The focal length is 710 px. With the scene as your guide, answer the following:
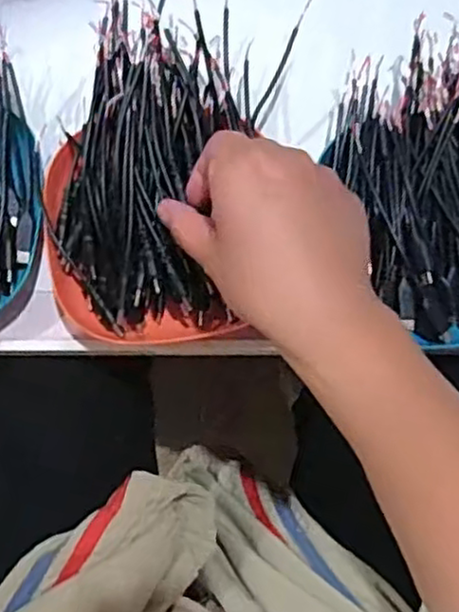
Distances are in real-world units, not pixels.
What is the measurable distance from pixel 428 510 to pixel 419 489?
0.01 m

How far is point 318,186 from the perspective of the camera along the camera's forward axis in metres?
0.33

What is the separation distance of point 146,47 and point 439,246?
0.20m

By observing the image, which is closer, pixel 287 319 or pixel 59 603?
pixel 287 319

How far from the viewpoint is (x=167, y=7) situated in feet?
1.35

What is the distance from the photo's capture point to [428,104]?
415 millimetres

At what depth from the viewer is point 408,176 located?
1.343 ft

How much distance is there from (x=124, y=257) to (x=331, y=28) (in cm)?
21.2

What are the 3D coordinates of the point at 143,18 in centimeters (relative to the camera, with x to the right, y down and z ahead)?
(-4.9, -16.2, 40.1)

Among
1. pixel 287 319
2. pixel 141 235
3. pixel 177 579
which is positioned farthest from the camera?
pixel 177 579

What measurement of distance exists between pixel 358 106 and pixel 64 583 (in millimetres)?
327

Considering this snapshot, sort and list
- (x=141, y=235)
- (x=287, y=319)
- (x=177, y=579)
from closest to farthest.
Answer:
(x=287, y=319) < (x=141, y=235) < (x=177, y=579)

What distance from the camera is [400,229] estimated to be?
0.41 metres

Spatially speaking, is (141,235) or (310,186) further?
(141,235)

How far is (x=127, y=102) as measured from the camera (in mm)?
393

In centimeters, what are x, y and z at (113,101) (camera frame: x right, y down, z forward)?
(-6.5, -11.3, 39.4)

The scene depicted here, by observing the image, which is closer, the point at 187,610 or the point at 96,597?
the point at 96,597

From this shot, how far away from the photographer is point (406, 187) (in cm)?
40.8

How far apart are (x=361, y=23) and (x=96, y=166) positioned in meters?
0.21

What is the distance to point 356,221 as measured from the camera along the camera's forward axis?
1.118 ft

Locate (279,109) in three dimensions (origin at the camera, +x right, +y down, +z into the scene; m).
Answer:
(0.031, -0.126, 0.459)

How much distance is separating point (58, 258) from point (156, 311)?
0.209ft

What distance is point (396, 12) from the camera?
18.66 inches
